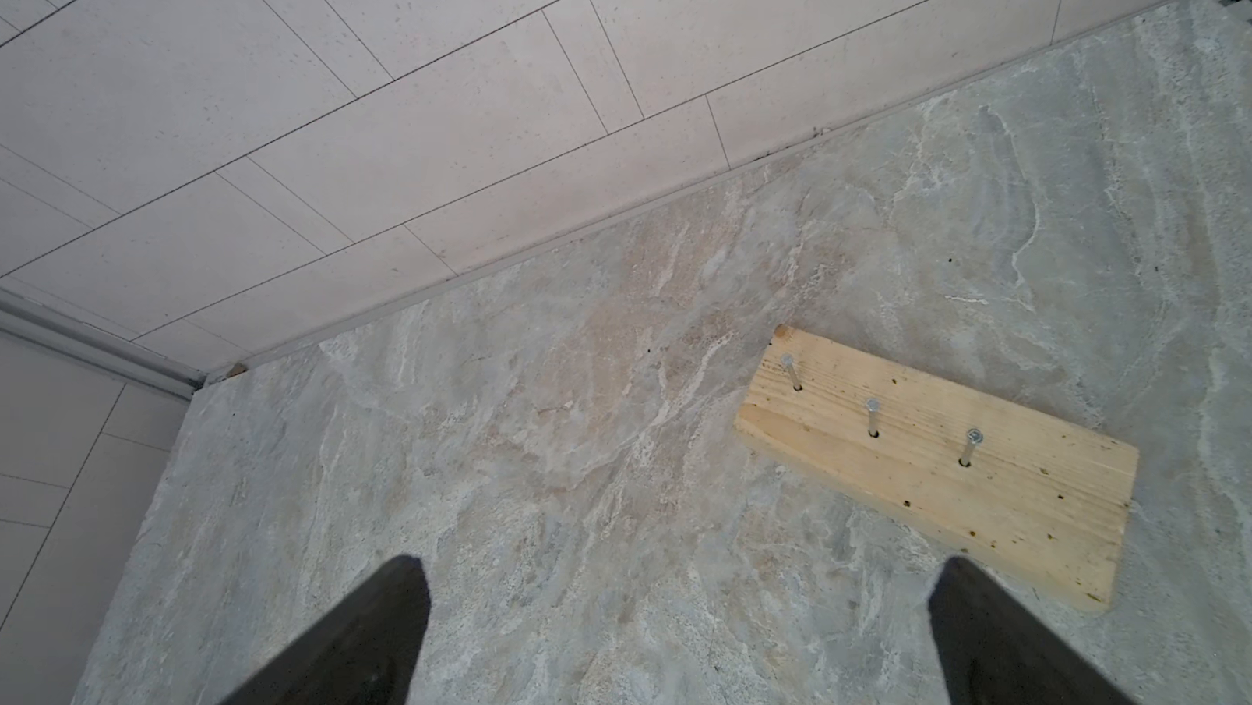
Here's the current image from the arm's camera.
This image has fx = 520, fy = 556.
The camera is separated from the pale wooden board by 31 cm.
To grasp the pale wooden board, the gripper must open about 8 cm.
